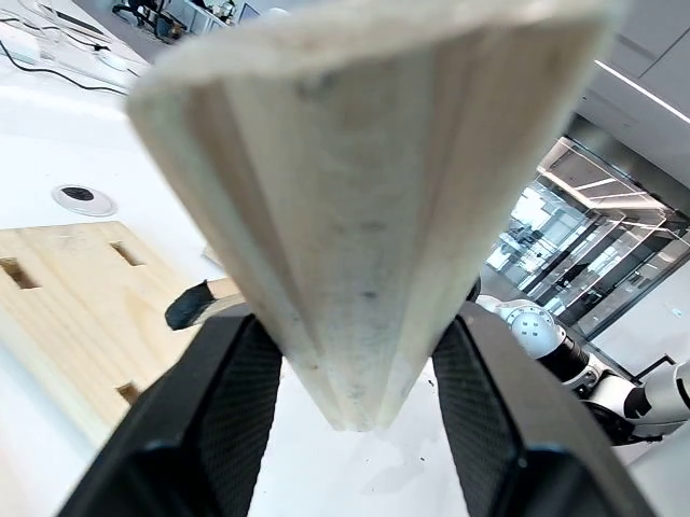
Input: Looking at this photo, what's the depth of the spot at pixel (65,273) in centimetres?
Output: 26.3
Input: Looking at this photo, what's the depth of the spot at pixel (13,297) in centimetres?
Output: 22.7
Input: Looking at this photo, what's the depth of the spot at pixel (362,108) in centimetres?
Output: 3.6
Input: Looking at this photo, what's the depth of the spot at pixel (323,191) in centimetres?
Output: 4.4
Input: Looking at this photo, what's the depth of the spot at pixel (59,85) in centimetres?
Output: 54.4
